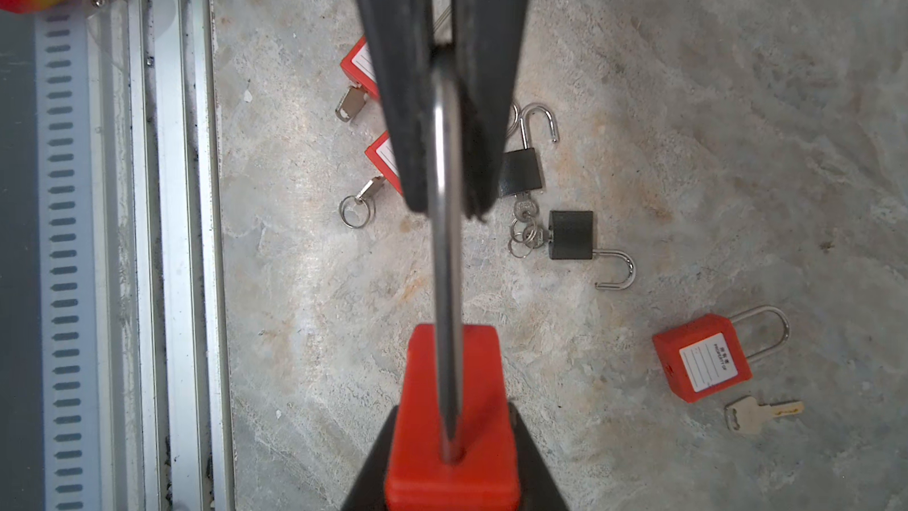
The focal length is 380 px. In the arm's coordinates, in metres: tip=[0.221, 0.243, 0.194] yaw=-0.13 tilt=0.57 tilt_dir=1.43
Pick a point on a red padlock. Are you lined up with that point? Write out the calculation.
Red padlock: at (421, 403)
Where the gripper would land: (440, 428)
Offset right in the picture ≈ -0.004 m
Offset up in the picture ≈ 0.013 m
Picture right, in the arm's axes = (cos(yaw), sin(yaw)) = (cos(-0.13), sin(-0.13)) = (0.992, -0.130)
Picture up, in the arm's axes = (-sin(yaw), cos(yaw)) = (0.130, 0.992)
Move = offset right × picture right + offset up × picture up = -0.004 × (0.992, -0.130) + 0.013 × (0.130, 0.992) = (-0.002, 0.013) m
New position = tip + move = (0.221, 0.243) + (-0.002, 0.013) = (0.219, 0.256) m
Distance to move = √((-0.002)² + 0.013²) = 0.013 m
Lined up (within 0.02 m)? 0.013 < 0.02, so yes
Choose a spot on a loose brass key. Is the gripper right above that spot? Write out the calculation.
Loose brass key: at (762, 413)
Where the gripper would land: (440, 428)
Offset right in the picture ≈ 0.225 m
Offset up in the picture ≈ -0.064 m, after correcting for the viewing angle (in raw pixels, the point is above the landing spot)
Picture right, in the arm's axes = (cos(yaw), sin(yaw)) = (cos(-0.13), sin(-0.13)) = (0.992, -0.130)
Picture up, in the arm's axes = (-sin(yaw), cos(yaw)) = (0.130, 0.992)
Move = offset right × picture right + offset up × picture up = 0.225 × (0.992, -0.130) + (-0.064) × (0.130, 0.992) = (0.215, -0.093) m
New position = tip + move = (0.221, 0.243) + (0.215, -0.093) = (0.436, 0.150) m
Distance to move = √(0.215² + (-0.093)²) = 0.234 m
Lined up (within 0.02 m)? 0.234 ≥ 0.02, so no
